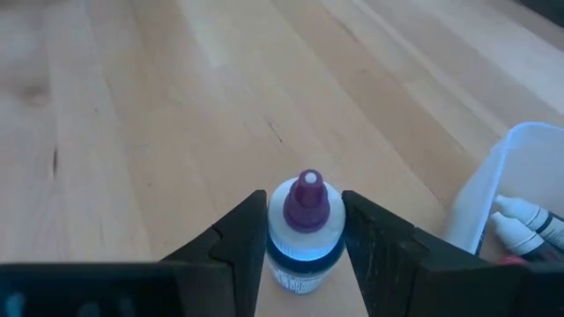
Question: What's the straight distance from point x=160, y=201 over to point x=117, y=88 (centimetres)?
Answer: 13.0 cm

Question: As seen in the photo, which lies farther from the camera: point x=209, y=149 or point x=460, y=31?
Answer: point x=460, y=31

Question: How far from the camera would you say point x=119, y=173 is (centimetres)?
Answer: 21.4 cm

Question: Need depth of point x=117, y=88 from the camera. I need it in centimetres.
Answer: 26.1 cm

